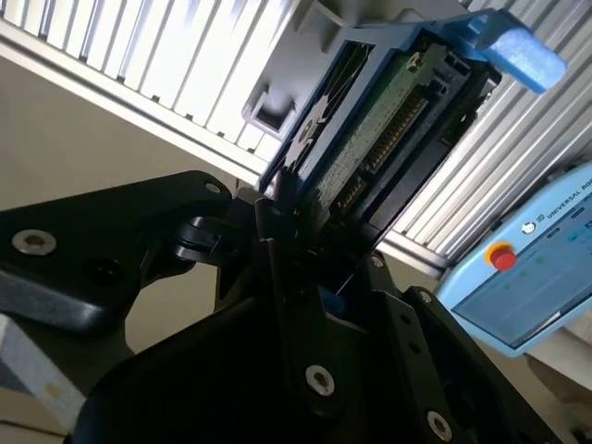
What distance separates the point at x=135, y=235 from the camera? ~8 cm
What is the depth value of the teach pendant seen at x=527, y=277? ~52 cm
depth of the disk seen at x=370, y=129 ~11 cm
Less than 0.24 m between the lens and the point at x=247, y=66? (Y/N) N
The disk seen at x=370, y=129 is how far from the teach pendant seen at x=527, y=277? ~52 cm
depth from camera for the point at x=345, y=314 ~11 cm
